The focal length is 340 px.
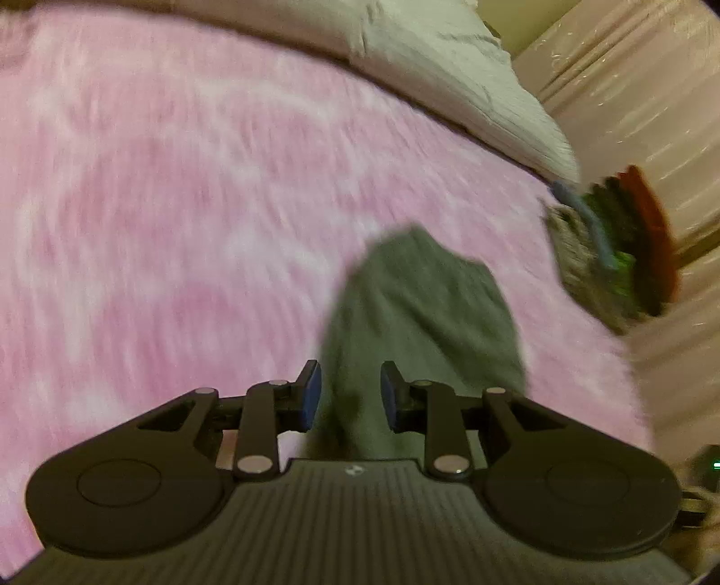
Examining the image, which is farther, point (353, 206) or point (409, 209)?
point (409, 209)

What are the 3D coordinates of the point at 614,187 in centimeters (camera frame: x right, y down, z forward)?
(52.0, -21.0, 49.9)

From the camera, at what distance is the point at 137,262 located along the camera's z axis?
169mm

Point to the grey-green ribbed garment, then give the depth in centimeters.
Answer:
(423, 311), 24.4 centimeters

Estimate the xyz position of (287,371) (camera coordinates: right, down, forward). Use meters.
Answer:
(-0.040, 0.047, 0.197)

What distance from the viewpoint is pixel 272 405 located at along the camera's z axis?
89 mm

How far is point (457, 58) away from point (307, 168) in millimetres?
457

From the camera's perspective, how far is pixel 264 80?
1.027 ft

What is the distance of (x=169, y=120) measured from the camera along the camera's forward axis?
0.222 meters

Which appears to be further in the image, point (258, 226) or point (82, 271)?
point (258, 226)

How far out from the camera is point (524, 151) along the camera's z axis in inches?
24.96

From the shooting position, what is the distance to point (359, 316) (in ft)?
0.739

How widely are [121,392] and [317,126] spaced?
303mm

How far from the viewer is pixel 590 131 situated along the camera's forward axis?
1.149 m

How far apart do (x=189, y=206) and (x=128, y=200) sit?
44 mm

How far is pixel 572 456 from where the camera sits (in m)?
0.056

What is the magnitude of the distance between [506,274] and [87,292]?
441 millimetres
